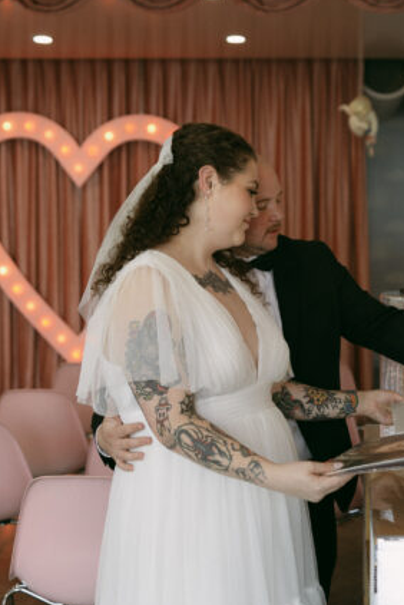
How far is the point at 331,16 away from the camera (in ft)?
25.4

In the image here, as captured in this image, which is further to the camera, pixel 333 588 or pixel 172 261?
pixel 333 588

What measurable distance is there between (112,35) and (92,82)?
4.83 ft

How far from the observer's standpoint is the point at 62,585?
307 centimetres

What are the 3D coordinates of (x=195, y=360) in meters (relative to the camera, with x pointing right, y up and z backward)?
(-0.01, -0.12, -2.15)

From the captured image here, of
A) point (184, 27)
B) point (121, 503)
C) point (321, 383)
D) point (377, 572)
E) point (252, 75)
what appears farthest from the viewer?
point (252, 75)

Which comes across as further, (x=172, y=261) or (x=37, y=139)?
(x=37, y=139)

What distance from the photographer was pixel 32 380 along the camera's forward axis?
33.6ft

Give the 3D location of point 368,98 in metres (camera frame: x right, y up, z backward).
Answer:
(1.51, 1.84, -9.35)

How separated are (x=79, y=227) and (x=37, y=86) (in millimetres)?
1402

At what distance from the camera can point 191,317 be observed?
7.03 ft

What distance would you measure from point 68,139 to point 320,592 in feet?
25.4

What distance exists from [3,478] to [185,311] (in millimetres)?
2109

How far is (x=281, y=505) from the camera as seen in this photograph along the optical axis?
2.26m

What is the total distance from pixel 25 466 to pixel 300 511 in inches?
74.8

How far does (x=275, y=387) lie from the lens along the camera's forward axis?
2.53 m

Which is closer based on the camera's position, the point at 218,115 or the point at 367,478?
the point at 367,478

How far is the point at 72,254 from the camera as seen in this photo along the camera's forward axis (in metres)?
10.2

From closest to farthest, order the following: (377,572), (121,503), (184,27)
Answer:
(377,572) → (121,503) → (184,27)

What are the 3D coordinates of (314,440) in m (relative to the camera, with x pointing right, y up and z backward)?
(0.29, -0.36, -2.70)

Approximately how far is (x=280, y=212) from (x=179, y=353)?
0.81 metres

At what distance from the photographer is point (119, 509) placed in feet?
7.31

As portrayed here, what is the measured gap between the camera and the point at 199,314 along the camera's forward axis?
7.06 feet
